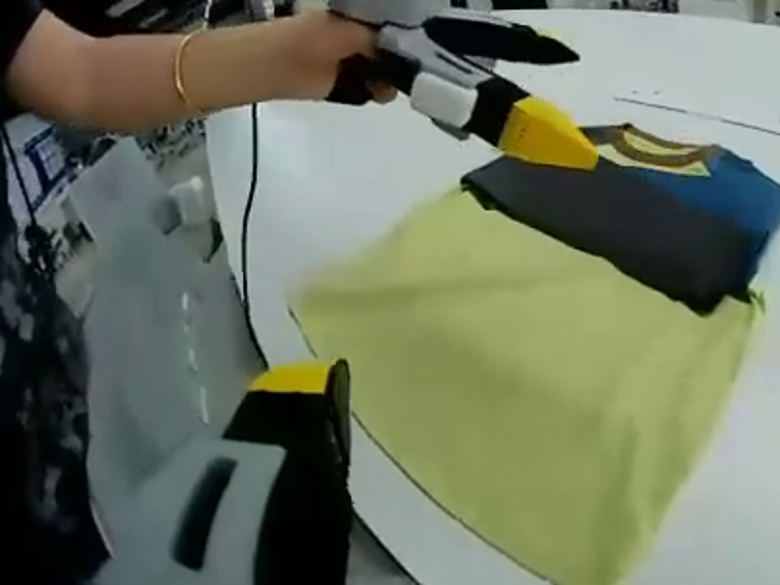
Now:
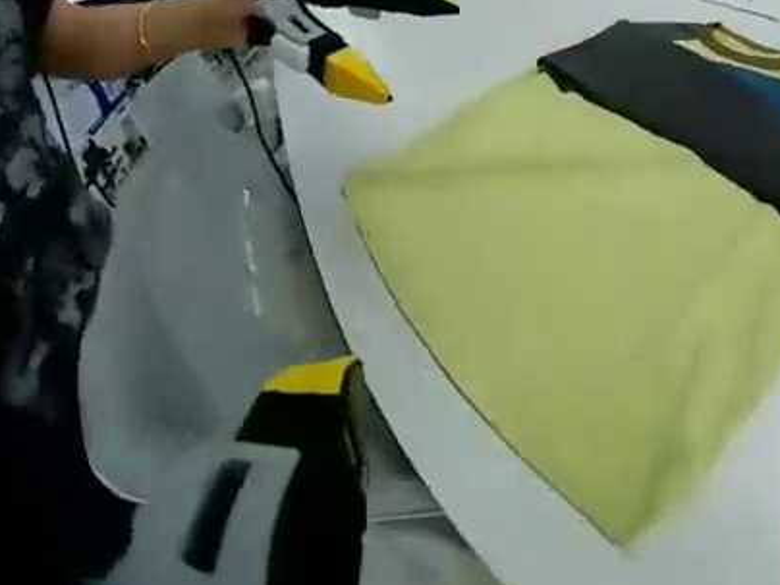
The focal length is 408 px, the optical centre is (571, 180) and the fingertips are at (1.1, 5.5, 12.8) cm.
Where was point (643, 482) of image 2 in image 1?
[598, 546]
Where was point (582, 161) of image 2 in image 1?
[507, 276]
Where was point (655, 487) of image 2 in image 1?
[610, 551]
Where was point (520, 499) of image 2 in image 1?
[492, 574]
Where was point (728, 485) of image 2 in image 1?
[677, 546]
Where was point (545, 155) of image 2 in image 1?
[473, 272]
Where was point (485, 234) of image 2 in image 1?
[427, 351]
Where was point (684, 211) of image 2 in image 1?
[603, 317]
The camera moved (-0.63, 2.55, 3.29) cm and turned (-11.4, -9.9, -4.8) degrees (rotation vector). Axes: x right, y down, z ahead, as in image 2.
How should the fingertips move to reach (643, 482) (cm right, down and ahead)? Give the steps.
Match in image 1: (598, 546)
Lens distortion: too large to triangulate
Depth by eye ≈ 14.6 cm
Right of the camera ≈ 3.2 cm
Down from the camera ≈ 13.7 cm
Offset = (right, down, depth) - fingertips = (3.2, 13.7, 14.6) - (1.1, 5.5, 12.8) = (2.1, 8.2, 1.8) cm
Is that point where the fingertips would close? no
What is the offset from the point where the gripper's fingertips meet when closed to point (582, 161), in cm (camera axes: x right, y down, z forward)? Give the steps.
Match in image 1: (507, 276)
Lens distortion: too large to triangulate
Depth by eye ≈ 30.8 cm
Right of the camera = (x - centre x) · depth / focal length = (582 - 571) · 30.8 / 408 = 0.8 cm
Down from the camera = (y - centre y) · depth / focal length = (161 - 180) · 30.8 / 408 = -1.4 cm
Offset = (right, down, depth) - fingertips = (0.8, -1.4, 30.8) - (1.1, 5.5, 12.8) = (-0.3, -6.9, 18.0) cm
Is that point where the fingertips would close? no
